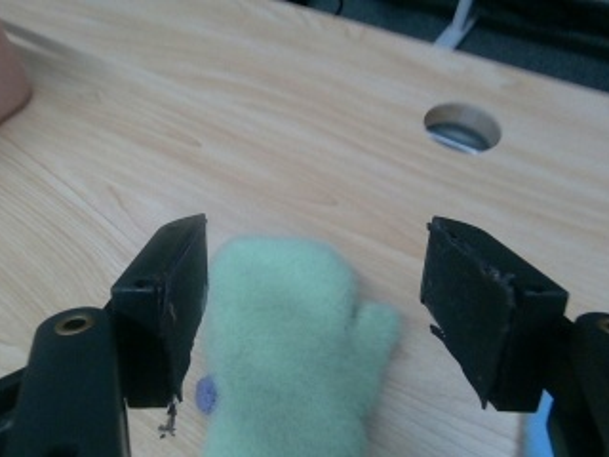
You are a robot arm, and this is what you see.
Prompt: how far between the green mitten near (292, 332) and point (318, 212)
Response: Approximately 84 millimetres.

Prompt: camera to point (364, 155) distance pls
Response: It's roughly 266 millimetres from the lens.

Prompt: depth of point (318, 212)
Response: Depth: 238 millimetres.

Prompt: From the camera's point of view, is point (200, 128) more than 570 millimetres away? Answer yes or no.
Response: no

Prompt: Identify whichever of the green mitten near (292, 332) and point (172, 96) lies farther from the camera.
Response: I think point (172, 96).

